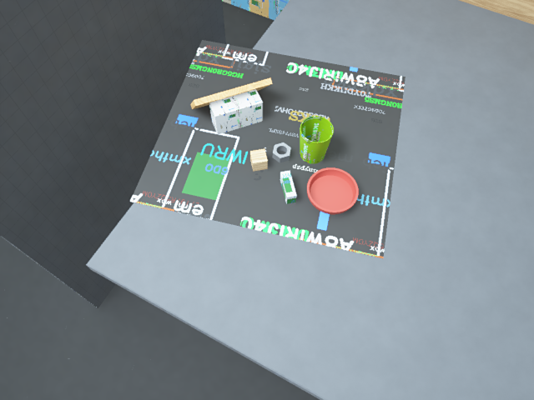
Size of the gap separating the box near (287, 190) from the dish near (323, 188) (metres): 0.022
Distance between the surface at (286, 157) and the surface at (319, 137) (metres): 0.075
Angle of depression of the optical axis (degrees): 62
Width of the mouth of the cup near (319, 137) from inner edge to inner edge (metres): 0.058
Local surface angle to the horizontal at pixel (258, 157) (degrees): 0
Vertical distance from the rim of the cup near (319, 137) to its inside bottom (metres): 0.072
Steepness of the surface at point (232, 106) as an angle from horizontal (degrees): 1
